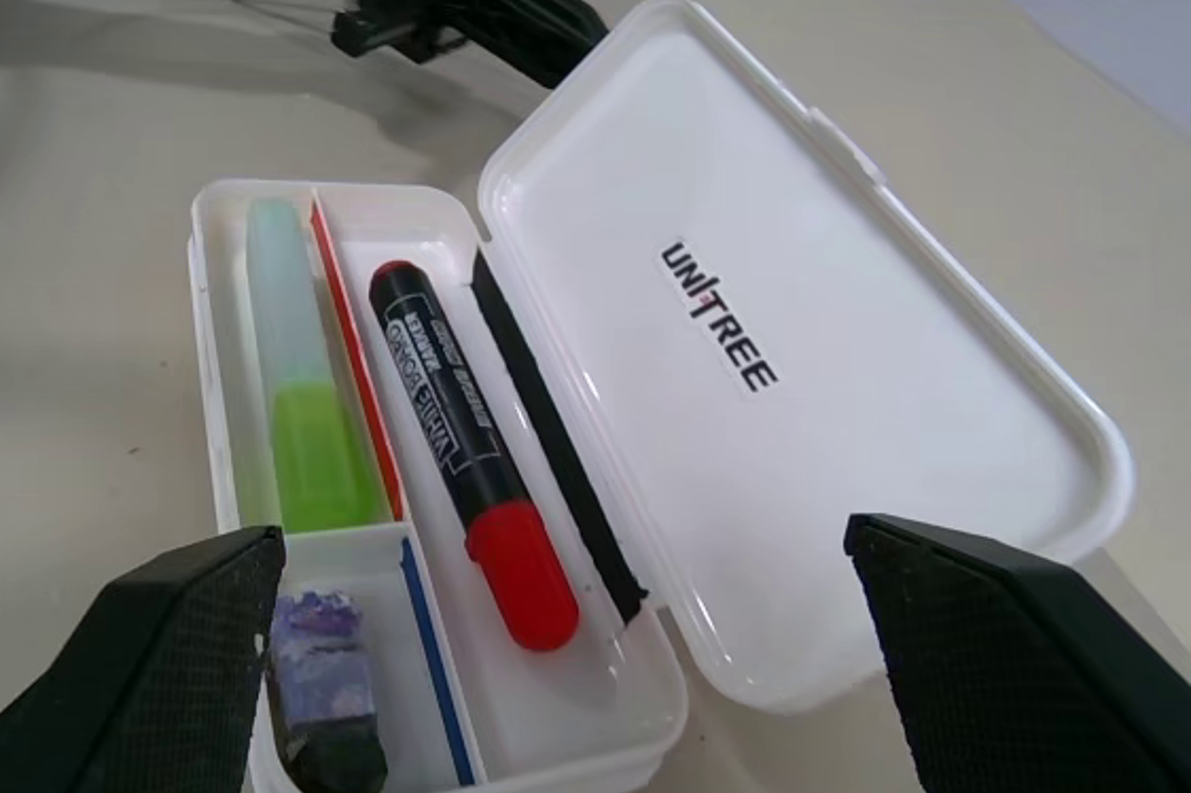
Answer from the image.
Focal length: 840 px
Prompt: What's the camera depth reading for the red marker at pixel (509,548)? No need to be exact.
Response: About 19 cm.

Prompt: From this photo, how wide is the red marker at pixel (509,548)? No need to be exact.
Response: About 2 cm.

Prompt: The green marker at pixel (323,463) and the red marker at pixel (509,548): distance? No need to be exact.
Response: About 5 cm.

